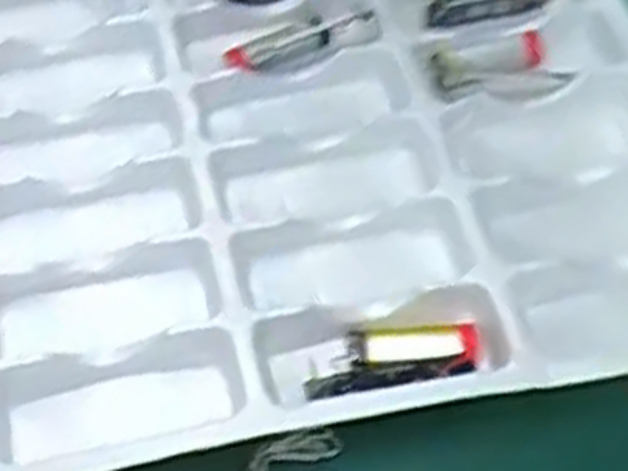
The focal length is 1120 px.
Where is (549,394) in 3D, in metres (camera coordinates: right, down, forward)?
(0.092, 0.063, 0.449)

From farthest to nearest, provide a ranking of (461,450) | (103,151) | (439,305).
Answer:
(103,151)
(439,305)
(461,450)

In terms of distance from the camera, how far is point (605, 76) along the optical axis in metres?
0.565

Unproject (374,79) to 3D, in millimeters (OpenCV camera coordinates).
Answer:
(30, -79, 584)

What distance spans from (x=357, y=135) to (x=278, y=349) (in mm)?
123

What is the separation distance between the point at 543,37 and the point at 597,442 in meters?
0.238

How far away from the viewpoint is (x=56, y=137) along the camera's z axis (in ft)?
1.827

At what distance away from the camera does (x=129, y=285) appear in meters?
0.502

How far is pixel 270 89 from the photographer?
581 millimetres

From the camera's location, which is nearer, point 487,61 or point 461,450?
point 461,450

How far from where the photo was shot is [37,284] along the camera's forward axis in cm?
49.2

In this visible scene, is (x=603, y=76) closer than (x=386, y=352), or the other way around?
(x=386, y=352)

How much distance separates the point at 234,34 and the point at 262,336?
199 mm

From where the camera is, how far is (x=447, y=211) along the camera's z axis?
20.47 inches

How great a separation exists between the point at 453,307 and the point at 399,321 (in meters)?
0.024

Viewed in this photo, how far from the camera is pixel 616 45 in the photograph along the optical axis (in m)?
0.574

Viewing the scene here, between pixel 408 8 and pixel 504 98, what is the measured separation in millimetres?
84

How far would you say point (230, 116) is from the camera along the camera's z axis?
570 mm

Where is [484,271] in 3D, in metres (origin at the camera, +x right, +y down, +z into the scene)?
(0.073, 0.016, 0.491)

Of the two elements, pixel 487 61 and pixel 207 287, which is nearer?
pixel 207 287

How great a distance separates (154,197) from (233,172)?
41mm

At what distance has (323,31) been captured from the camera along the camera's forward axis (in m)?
0.592

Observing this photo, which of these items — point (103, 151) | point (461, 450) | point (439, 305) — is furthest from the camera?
point (103, 151)
